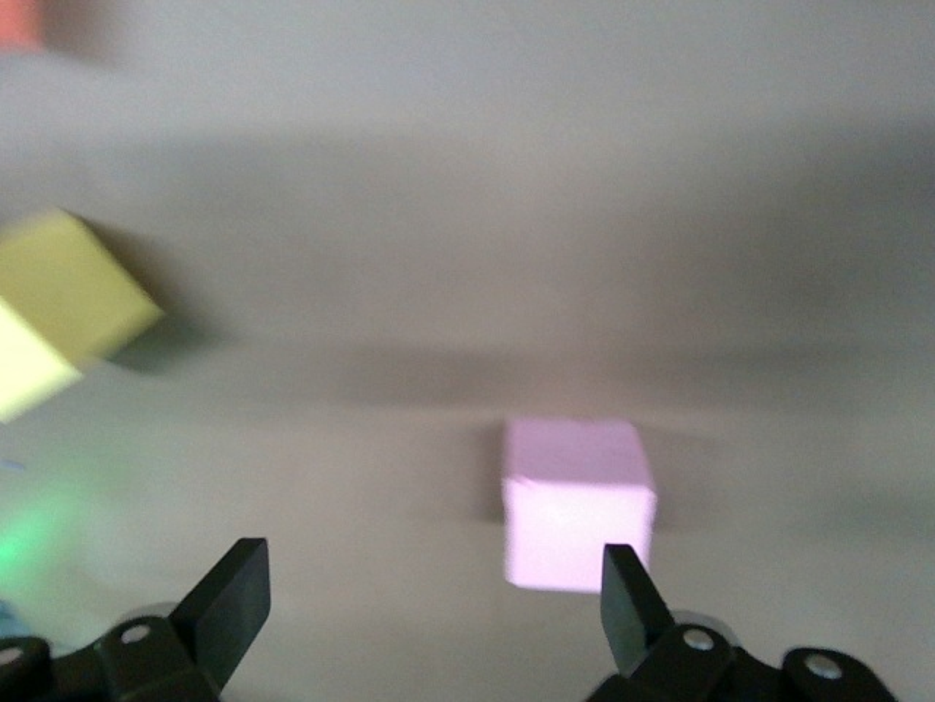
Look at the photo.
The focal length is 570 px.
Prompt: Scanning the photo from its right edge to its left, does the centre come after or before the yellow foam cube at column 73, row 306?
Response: before

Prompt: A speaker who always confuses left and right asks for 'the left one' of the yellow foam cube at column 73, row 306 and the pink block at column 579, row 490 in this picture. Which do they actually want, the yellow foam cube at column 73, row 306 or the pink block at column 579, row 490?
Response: the pink block

